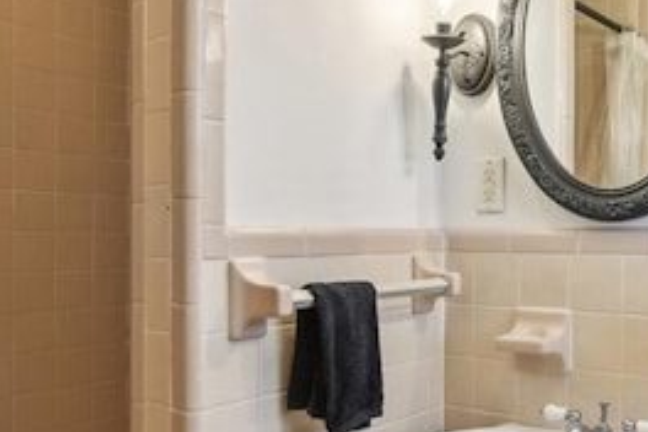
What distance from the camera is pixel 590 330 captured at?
4.34 feet

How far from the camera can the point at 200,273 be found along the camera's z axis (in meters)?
1.13

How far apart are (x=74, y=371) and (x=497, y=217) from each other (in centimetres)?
139

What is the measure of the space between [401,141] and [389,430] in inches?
23.2

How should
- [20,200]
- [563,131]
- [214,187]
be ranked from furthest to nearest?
[20,200] > [563,131] > [214,187]

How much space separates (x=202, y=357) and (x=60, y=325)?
124 centimetres

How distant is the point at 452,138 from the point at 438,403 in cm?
58

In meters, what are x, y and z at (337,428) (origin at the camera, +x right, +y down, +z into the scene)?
(0.03, 0.35, 1.20)

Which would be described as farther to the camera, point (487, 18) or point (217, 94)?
point (487, 18)

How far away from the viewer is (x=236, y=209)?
1194mm

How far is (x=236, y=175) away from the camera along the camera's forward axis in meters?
1.20

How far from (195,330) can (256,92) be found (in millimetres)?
390

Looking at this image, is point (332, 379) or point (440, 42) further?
point (440, 42)

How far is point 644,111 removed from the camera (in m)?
1.26

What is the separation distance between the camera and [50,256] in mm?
2229

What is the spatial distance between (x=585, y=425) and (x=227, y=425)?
2.12 feet

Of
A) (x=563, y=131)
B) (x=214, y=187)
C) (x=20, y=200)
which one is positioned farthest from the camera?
(x=20, y=200)

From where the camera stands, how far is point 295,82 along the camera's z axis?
4.25 feet

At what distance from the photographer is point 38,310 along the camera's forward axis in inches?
86.9

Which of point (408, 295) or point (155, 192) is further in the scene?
point (408, 295)

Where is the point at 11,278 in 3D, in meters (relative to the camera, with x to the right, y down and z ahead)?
(-0.80, 0.17, 2.15)

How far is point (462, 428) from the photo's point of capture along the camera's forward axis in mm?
1530

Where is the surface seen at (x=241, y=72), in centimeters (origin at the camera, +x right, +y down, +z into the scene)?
(-12, -22, 121)
